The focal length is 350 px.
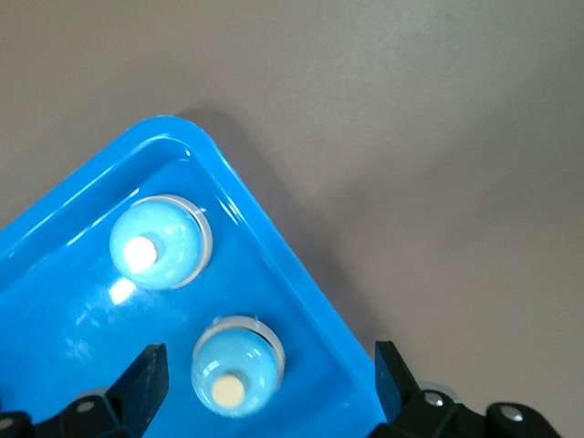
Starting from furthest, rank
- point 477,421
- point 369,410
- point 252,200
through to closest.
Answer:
point 369,410 > point 252,200 > point 477,421

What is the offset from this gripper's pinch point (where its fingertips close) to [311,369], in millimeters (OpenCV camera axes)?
(24, 49, 94)

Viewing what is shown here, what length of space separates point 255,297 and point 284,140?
0.367 feet

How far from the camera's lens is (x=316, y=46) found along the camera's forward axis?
0.229 metres

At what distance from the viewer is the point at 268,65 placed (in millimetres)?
232

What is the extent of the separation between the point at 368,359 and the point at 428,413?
5.19 inches

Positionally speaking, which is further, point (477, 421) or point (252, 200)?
point (252, 200)

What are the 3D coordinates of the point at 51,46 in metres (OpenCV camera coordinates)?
(-0.165, -0.118, 0.238)

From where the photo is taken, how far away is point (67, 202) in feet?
0.724

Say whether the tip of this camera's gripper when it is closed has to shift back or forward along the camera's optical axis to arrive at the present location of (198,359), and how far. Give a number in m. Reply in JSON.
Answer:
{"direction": "forward", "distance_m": 0.065}

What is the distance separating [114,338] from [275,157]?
0.181 m

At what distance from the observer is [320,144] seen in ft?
0.781

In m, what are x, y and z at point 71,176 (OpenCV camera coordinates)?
(-0.138, -0.027, 0.218)

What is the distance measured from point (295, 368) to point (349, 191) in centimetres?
13.5

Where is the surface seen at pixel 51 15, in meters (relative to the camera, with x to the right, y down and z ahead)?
(-0.162, -0.138, 0.235)

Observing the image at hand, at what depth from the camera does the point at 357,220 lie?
0.244 meters

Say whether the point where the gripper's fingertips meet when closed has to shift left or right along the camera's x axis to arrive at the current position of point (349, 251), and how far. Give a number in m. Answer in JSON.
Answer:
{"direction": "right", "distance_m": 0.049}

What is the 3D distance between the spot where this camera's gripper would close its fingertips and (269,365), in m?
0.073

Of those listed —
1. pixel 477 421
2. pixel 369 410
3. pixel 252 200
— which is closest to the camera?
pixel 477 421

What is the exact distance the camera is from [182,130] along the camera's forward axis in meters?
0.210

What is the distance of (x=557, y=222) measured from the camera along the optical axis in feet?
0.777

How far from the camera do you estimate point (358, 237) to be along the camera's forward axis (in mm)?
246

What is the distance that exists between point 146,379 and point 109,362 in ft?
0.560

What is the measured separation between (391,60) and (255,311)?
19.4 cm

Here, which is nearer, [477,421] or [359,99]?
[477,421]

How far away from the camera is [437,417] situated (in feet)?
0.316

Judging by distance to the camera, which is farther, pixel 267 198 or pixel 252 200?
pixel 267 198
